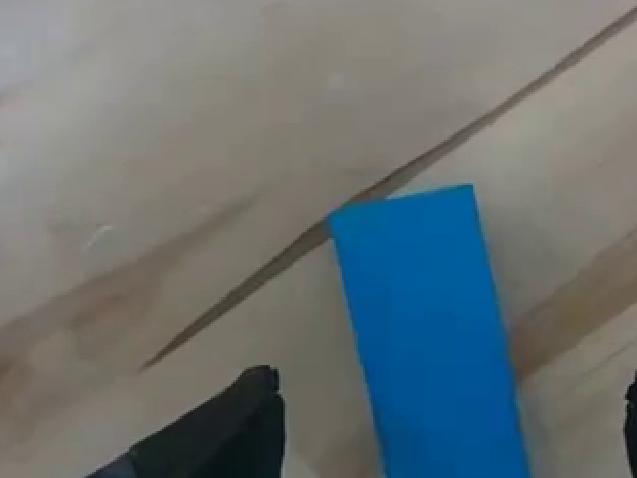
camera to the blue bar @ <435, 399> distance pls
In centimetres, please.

10.7

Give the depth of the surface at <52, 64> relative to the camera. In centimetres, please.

12.8

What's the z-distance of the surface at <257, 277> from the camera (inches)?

4.9

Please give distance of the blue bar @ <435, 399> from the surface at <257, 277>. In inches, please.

1.6

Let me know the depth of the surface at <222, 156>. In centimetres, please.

12.6

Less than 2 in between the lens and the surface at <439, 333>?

Nope.

